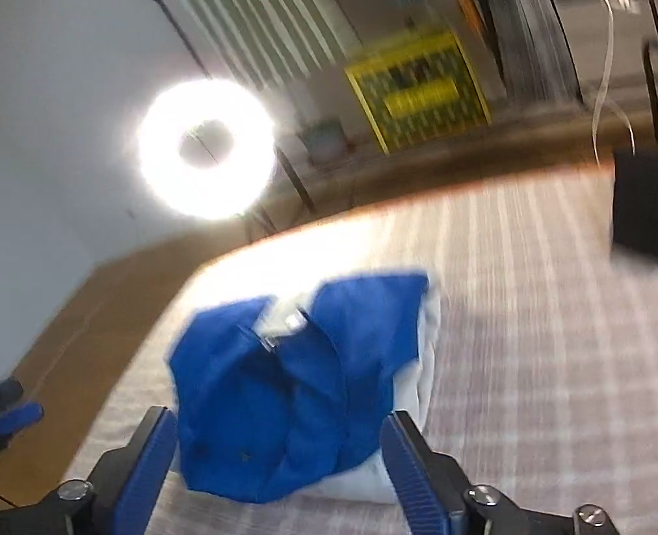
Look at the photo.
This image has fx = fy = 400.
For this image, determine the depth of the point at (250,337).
Approximately 17.2 in.
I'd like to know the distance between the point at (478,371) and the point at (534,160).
Approximately 45.2 in.
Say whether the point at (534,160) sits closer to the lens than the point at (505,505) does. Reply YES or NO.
NO.
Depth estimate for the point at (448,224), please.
Approximately 22.2 in.
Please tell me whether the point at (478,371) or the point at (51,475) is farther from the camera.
The point at (51,475).
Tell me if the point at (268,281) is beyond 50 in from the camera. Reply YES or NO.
NO.
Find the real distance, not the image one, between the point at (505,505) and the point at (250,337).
Approximately 15.4 in.
